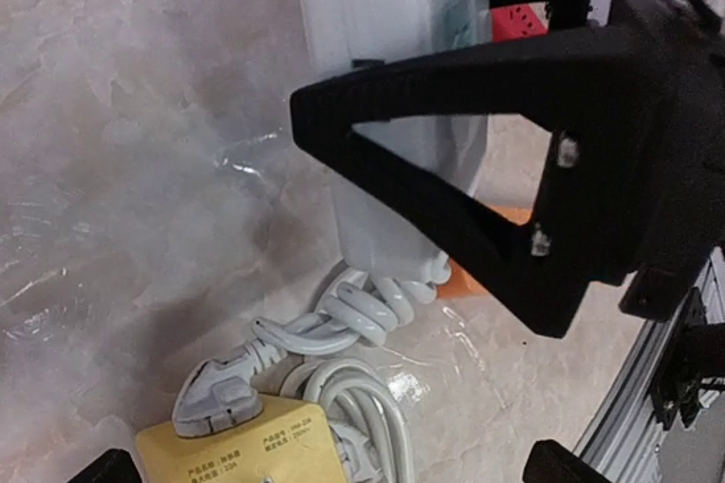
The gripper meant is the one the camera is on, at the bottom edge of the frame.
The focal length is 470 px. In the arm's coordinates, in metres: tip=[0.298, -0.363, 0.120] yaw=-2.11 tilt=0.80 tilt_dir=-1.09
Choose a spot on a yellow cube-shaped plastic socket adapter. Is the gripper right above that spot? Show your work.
Yellow cube-shaped plastic socket adapter: pixel (210, 482)
Where the gripper would land: (250, 433)
Gap right in the picture ≈ -0.015 m
Gap up in the picture ≈ -0.016 m
Picture right, in the arm's axes = (cos(yaw), sin(yaw)) = (cos(-2.11), sin(-2.11)) = (-0.513, -0.858)
Picture up, in the arm's axes = (-sin(yaw), cos(yaw)) = (0.858, -0.513)
Move = gap right × picture right + gap up × picture up = -0.015 × (-0.513, -0.858) + (-0.016) × (0.858, -0.513) = (-0.006, 0.021) m
Target = tip + move = (0.298, -0.363) + (-0.006, 0.021) = (0.292, -0.342) m
Length of the move = √((-0.006)² + 0.021²) = 0.022 m
Lined up (within 0.02 m)? 0.022 ≥ 0.02, so no
